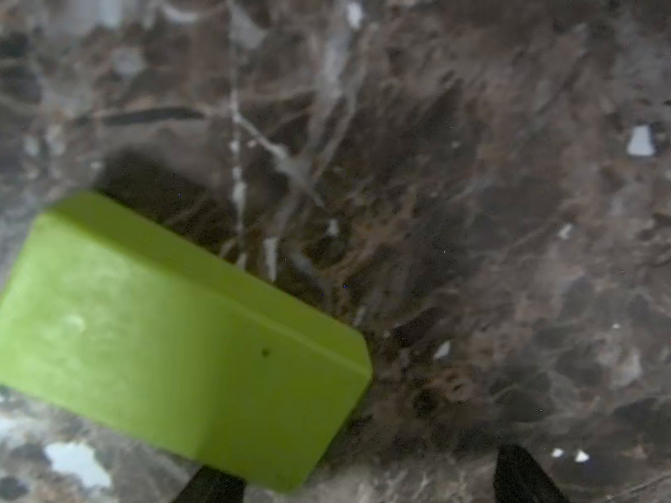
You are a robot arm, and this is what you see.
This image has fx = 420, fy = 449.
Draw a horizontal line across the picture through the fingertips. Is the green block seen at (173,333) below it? no
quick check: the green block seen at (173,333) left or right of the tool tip left
